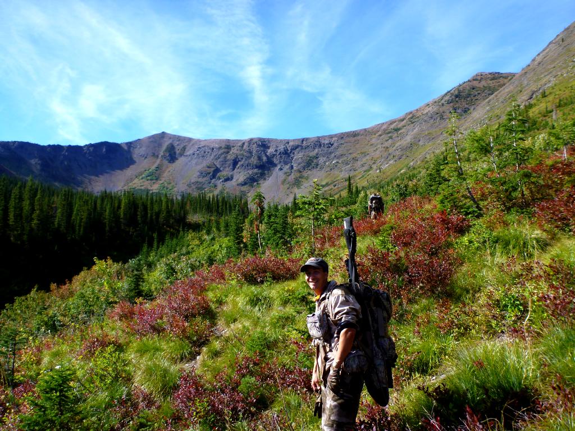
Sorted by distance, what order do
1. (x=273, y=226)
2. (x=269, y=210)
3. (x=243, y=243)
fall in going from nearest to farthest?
(x=273, y=226), (x=243, y=243), (x=269, y=210)

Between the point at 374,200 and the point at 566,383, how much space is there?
13988 mm

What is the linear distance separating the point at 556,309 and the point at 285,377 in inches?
166

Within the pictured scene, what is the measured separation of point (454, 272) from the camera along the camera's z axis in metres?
5.97

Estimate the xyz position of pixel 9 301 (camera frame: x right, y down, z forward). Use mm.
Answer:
(-45362, 14053, 44125)

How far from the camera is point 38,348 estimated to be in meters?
8.84

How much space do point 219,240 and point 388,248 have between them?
41.6 meters

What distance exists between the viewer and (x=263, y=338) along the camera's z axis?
6.10 metres

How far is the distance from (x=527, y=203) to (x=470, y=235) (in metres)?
2.10

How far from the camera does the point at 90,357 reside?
23.5ft

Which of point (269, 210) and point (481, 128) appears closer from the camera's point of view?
point (481, 128)

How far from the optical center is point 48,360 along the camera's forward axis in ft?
26.1

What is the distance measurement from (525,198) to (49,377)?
11014mm

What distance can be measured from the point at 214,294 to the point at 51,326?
9.04m

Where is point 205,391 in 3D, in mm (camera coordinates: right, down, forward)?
(-1519, 3260, 4996)

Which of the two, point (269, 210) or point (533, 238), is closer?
point (533, 238)

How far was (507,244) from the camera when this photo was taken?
6137 mm

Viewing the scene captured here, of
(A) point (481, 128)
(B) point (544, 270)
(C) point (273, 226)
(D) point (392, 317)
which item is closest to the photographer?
(B) point (544, 270)

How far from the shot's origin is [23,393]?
5777mm

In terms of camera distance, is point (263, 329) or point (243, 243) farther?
point (243, 243)

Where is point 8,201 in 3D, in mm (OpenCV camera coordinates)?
(-69543, -3425, 67375)

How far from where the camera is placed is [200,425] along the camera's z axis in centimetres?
439

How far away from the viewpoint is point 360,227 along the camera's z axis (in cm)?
1214
